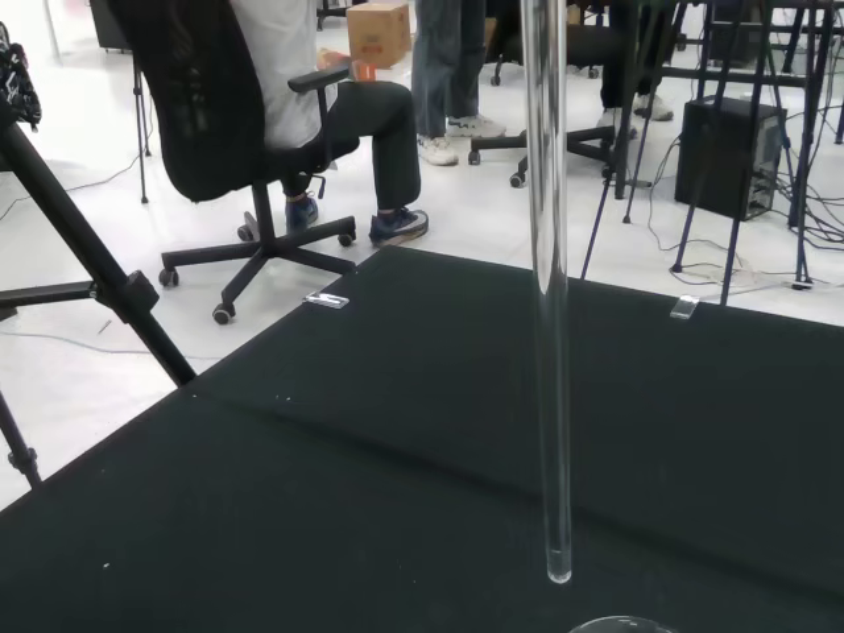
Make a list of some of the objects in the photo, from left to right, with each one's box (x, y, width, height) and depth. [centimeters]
1. black tripod: [0, 99, 195, 386], 65.7 cm
2. black office chair: [109, 0, 250, 324], 173.4 cm
3. clear plastic clip: [303, 293, 46, 17], 79.6 cm
4. brown cardboard box: [347, 3, 64, 66], 404.0 cm
5. black office chair: [468, 3, 169, 196], 282.7 cm
6. clear plastic clip: [670, 295, 30, 25], 75.6 cm
7. black computer tower: [675, 96, 107, 124], 244.3 cm

